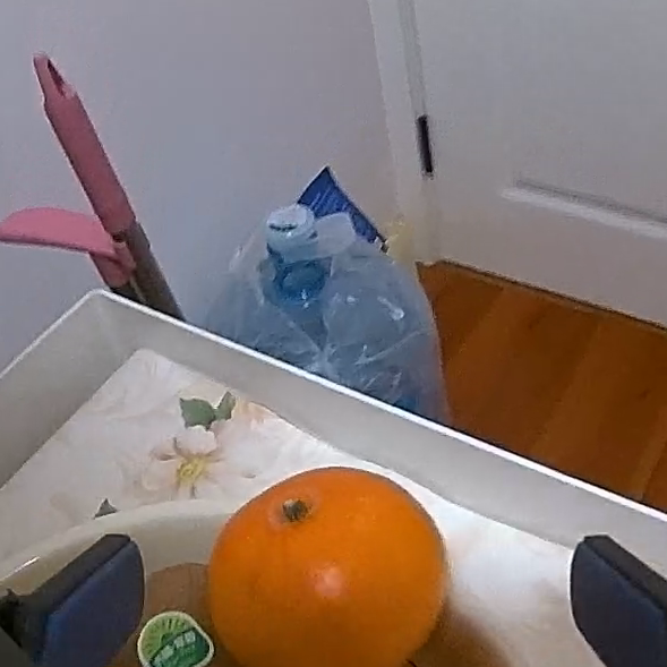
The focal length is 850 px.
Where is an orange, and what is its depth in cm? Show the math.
Pixel: (330, 571)
Edge pixels: (209, 608), (444, 553)
Size in pixels = √((444 − 209)² + (608 − 553)²) = 241 px
Real size ≈ 5.5 cm
Depth = focal length × real size ÷ size in pixels = 850 × 5.5 ÷ 241 = 19.4 cm
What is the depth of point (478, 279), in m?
1.47
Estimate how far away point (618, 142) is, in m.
1.13
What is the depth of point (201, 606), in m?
0.21
